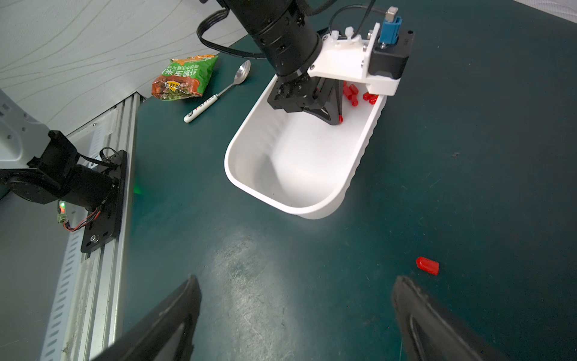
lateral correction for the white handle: Left
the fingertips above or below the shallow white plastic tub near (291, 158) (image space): Below
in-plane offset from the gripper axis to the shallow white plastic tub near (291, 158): Left by 0.004 metres, then down by 0.032 metres
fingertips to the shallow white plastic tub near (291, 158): 0.239 metres
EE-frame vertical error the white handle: Up by 0.014 metres
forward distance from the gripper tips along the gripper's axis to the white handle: 0.396 metres
